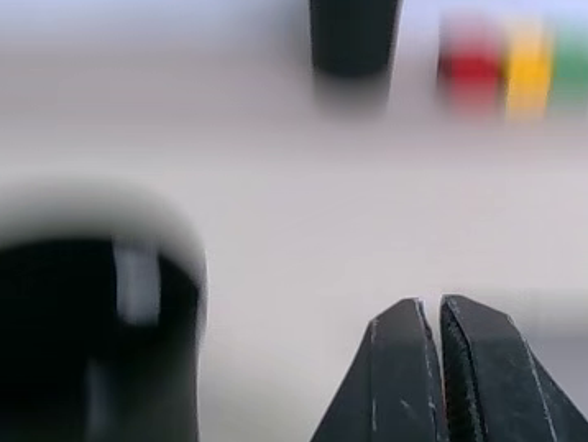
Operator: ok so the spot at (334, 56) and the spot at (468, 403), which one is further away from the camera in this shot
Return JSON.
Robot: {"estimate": "spot at (334, 56)"}
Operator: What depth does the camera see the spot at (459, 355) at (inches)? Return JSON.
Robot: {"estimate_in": 3.0}
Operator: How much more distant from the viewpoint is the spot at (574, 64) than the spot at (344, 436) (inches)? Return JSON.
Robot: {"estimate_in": 18.0}
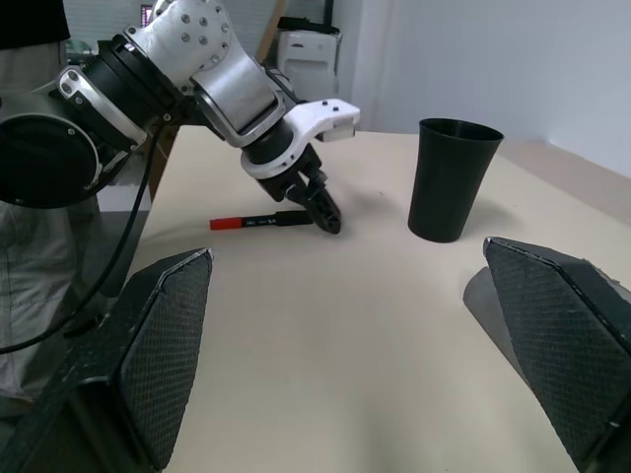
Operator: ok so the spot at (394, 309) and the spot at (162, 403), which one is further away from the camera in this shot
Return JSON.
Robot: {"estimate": "spot at (394, 309)"}
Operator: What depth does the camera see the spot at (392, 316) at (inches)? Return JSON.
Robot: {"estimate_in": 11.9}
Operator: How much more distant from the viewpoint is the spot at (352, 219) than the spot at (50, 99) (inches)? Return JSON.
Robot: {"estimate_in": 7.1}
